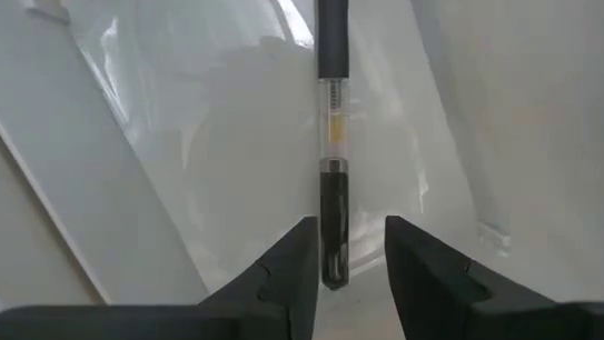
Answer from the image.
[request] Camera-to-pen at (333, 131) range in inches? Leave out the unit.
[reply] 5.6
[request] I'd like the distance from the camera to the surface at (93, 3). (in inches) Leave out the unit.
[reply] 5.2
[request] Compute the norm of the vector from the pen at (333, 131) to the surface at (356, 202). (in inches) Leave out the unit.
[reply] 1.3
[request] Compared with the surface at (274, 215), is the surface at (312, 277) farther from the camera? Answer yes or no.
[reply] No.
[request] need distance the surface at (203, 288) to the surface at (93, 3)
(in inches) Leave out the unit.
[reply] 4.7
